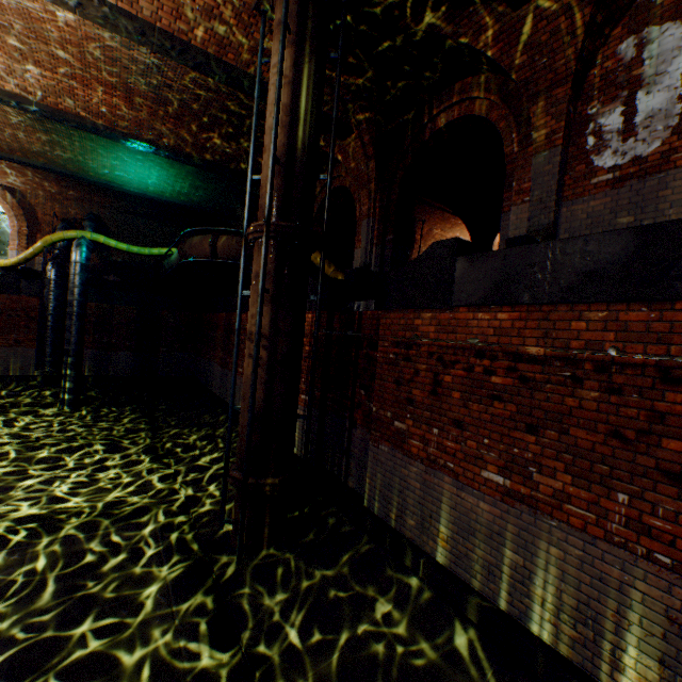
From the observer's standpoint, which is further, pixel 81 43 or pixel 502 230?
pixel 81 43

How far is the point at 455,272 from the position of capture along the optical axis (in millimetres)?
4754

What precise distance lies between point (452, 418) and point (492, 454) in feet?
2.29

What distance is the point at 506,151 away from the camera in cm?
677

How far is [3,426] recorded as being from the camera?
11.4m

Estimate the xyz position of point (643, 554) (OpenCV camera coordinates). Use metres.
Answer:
(2.65, 1.87, 2.99)

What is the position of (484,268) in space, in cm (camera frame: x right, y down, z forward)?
(184, -94, 439)

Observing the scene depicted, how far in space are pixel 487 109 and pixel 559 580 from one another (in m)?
8.25

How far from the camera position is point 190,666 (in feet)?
13.1

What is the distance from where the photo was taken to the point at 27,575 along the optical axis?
527 centimetres

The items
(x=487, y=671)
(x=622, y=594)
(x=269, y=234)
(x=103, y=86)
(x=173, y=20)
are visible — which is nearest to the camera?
(x=622, y=594)

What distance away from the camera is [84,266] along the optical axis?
550 inches

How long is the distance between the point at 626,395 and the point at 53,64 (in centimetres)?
1315

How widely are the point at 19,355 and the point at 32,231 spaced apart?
632 centimetres

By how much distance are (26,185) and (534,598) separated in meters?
23.6

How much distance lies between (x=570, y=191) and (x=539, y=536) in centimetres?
534

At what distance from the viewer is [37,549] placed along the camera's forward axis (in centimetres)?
577

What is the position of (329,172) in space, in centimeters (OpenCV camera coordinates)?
(-20, -298, 601)

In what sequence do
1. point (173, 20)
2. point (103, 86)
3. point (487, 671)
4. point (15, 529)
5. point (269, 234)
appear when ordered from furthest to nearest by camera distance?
point (103, 86) → point (173, 20) → point (15, 529) → point (269, 234) → point (487, 671)

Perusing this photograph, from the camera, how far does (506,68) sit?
242 inches

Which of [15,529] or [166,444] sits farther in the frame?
[166,444]

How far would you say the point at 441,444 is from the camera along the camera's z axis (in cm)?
484
